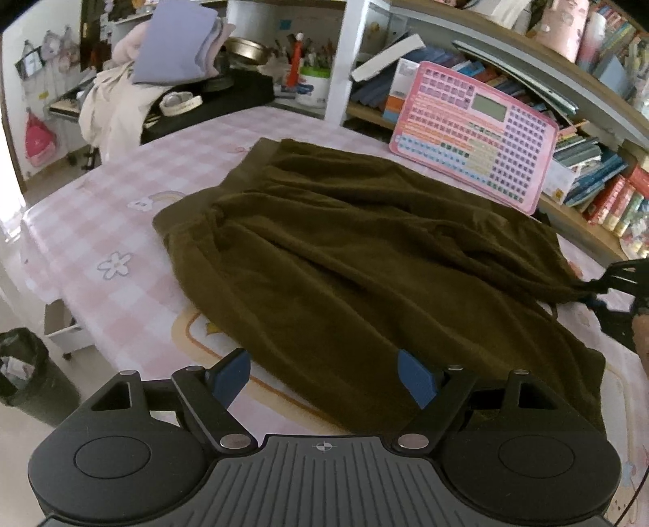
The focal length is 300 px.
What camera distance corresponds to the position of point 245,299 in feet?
0.739

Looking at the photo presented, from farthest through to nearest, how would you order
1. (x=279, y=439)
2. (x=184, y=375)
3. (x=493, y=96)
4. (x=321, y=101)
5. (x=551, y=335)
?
(x=321, y=101), (x=493, y=96), (x=551, y=335), (x=184, y=375), (x=279, y=439)

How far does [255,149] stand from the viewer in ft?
1.191

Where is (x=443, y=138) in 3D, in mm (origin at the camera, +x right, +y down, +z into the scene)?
(220, -264, 491)

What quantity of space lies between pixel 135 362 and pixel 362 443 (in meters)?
0.193

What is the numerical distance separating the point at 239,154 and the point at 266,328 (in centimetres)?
32.3

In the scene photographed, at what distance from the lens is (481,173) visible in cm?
48.9

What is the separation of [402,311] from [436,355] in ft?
0.147

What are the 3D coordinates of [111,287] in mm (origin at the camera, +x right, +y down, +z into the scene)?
(-190, 7, 221)

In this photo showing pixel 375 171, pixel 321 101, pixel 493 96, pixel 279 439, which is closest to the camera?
pixel 279 439

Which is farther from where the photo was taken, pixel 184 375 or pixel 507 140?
pixel 507 140

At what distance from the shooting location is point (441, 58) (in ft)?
1.552

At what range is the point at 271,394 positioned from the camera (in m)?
0.191

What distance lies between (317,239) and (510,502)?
27.0 cm

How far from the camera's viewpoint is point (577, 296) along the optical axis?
31.2 cm

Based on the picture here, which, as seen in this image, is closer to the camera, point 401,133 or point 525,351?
point 525,351

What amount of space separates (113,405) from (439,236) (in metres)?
0.314

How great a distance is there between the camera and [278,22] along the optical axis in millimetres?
727

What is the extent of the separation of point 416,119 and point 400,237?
1.098ft

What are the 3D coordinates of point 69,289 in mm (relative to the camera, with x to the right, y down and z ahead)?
(-237, 9, 207)

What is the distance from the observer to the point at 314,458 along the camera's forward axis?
0.054 meters

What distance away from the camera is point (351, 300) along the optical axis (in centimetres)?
24.5

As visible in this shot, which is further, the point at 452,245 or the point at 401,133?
the point at 401,133
